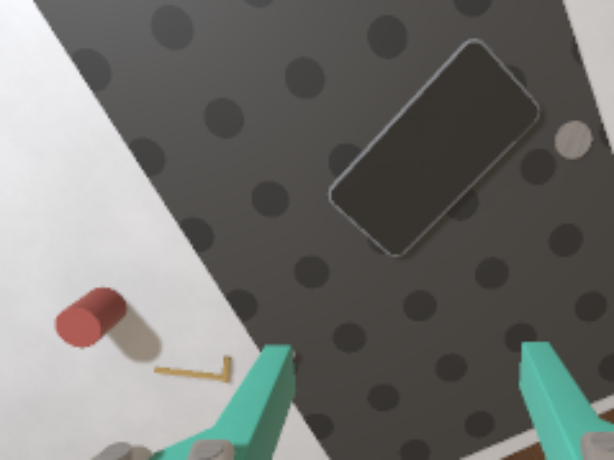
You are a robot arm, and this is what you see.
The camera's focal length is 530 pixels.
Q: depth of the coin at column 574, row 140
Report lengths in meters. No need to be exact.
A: around 0.34 m
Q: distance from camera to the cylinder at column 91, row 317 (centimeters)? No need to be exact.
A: around 38 cm
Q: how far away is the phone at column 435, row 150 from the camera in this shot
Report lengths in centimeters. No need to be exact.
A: around 35 cm
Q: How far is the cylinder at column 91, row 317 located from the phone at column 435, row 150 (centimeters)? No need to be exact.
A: around 25 cm
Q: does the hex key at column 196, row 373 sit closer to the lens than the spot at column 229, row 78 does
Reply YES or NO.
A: NO
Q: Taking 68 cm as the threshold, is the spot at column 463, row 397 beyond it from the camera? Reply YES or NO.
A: NO
